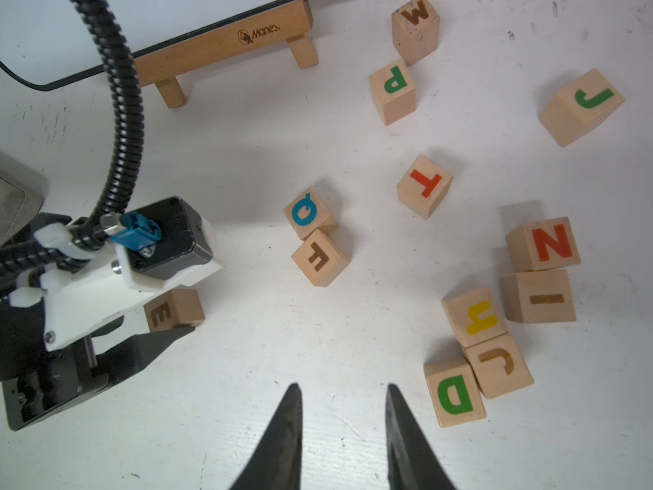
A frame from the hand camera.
What's the camera depth reading for pixel (96, 94) (centimeters)? The camera is 36.2 cm from pixel (96, 94).
What's the camera depth reading for the white table @ (247, 149) (centimeters)? The camera is 28.1 cm from the white table @ (247, 149).
What's the camera depth reading for pixel (508, 459) (centimeters)? The camera is 17.7 cm from pixel (508, 459).
What's the camera depth reading for pixel (497, 284) (centimeters)? The camera is 19.6 cm from pixel (497, 284).
What's the camera depth reading for pixel (352, 185) (centimeters)? The camera is 24.2 cm from pixel (352, 185).
What's the camera depth reading for pixel (540, 75) (centimeters)? The camera is 21.2 cm from pixel (540, 75).
